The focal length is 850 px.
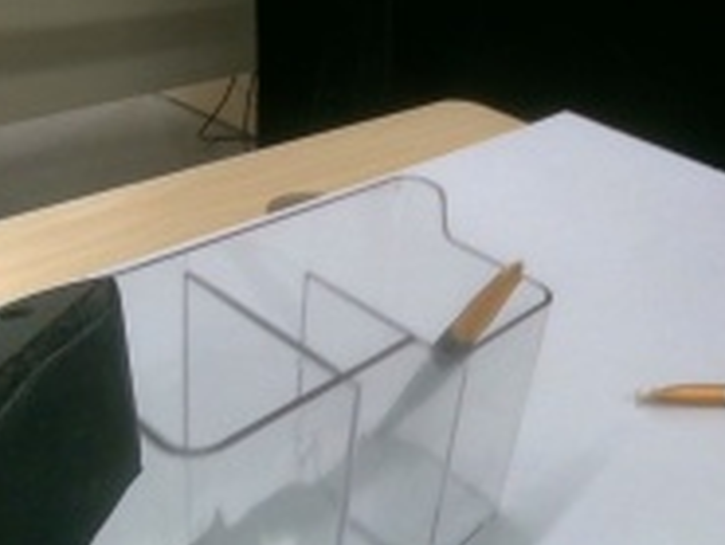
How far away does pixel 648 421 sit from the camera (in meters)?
0.330

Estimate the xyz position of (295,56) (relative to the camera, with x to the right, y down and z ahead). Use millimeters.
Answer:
(-110, -370, 1474)

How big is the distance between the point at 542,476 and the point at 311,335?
10.6 centimetres

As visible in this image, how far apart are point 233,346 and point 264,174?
0.347 m

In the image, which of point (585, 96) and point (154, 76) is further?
point (154, 76)

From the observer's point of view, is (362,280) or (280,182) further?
(280,182)

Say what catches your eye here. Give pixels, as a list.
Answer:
- clear plastic organiser (319,429)

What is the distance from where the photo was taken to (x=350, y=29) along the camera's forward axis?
1.498 meters

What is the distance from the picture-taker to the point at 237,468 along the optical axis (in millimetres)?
161

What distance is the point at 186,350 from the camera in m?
0.212

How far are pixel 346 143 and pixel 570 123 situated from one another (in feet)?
0.553

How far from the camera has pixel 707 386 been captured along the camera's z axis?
34.2 centimetres

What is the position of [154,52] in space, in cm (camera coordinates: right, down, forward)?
(-40.2, -43.2, 171.7)

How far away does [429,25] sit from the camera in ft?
4.826

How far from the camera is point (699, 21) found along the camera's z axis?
1117mm

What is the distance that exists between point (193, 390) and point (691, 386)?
8.63 inches

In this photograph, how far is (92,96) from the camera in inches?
65.05

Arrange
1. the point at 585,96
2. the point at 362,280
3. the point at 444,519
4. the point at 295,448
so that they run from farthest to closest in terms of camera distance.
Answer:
the point at 585,96
the point at 362,280
the point at 444,519
the point at 295,448
